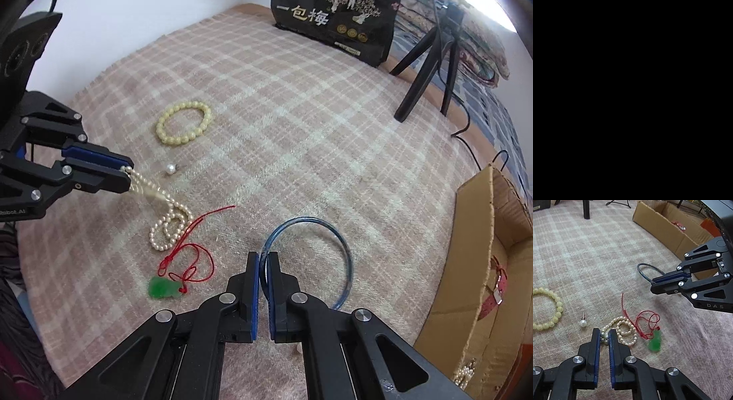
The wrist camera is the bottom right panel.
Measured from the camera, the green jade pendant located at x=655, y=342 is 180mm away.
From the lens, the single pearl earring located at x=583, y=322 is about 154mm away.
The real-world distance between the single pearl earring located at x=583, y=322 and the green jade pendant located at x=655, y=342 is approximately 99mm.
The range from the camera to the spot at pixel x=549, y=249 is 191mm.
The spot at pixel x=665, y=294 has a depth from the camera of 230mm.
